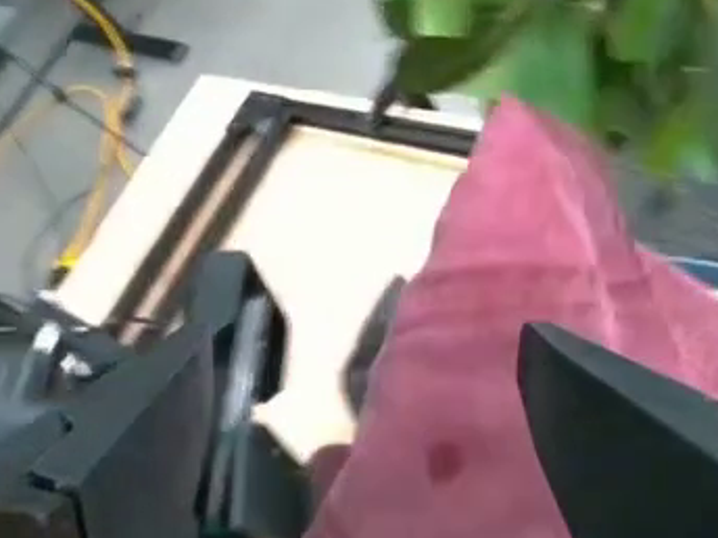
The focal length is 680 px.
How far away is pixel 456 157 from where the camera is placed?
2.108 feet

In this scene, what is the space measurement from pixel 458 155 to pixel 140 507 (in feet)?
1.949

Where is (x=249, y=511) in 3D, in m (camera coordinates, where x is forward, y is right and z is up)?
(0.171, -0.028, -0.061)

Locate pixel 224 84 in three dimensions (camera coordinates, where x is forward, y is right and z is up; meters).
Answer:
(0.820, -0.167, 0.229)

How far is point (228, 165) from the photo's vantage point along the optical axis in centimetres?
74.1

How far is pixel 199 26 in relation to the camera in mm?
2393

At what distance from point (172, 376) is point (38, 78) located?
2.968 metres

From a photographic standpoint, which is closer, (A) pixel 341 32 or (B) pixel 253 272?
(B) pixel 253 272

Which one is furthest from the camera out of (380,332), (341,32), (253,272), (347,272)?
(341,32)

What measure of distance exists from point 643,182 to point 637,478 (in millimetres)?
429

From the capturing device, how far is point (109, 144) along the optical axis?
2243mm

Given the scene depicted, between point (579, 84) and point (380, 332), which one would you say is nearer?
point (579, 84)

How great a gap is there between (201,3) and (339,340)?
7.261 ft

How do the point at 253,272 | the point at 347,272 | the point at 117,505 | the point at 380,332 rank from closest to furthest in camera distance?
the point at 117,505 → the point at 253,272 → the point at 380,332 → the point at 347,272

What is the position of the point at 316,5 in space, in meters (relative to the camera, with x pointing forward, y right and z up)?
(2.179, -0.141, 0.867)

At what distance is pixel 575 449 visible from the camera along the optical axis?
0.092 meters

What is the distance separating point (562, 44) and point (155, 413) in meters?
0.191

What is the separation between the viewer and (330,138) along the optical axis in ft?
2.344

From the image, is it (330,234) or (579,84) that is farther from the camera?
(330,234)

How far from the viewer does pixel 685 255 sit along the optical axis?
428 mm

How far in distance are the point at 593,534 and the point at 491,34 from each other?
0.175m

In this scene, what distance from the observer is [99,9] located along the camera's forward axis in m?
2.542

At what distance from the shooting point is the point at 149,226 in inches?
29.71
